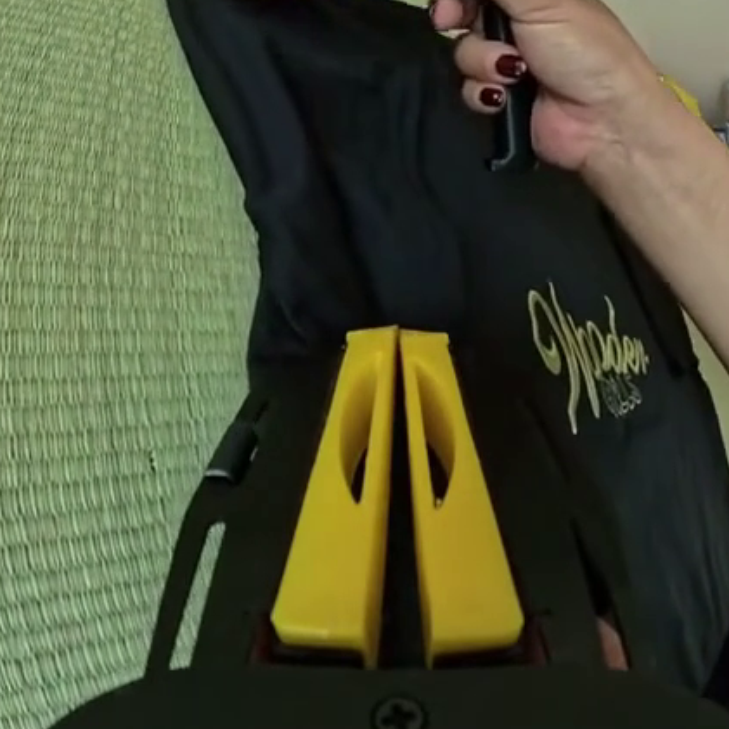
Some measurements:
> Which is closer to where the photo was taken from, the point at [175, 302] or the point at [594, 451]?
The point at [175, 302]
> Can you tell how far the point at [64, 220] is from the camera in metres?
Approx. 0.161 meters
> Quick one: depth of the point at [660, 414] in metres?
Approx. 0.462 meters
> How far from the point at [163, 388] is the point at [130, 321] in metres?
Approx. 0.028 meters
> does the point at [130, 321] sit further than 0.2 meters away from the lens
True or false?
False
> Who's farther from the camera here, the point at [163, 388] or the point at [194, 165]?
The point at [194, 165]
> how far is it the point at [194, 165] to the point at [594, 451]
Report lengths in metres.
Approx. 0.336 meters
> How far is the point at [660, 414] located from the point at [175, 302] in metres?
Approx. 0.488 meters
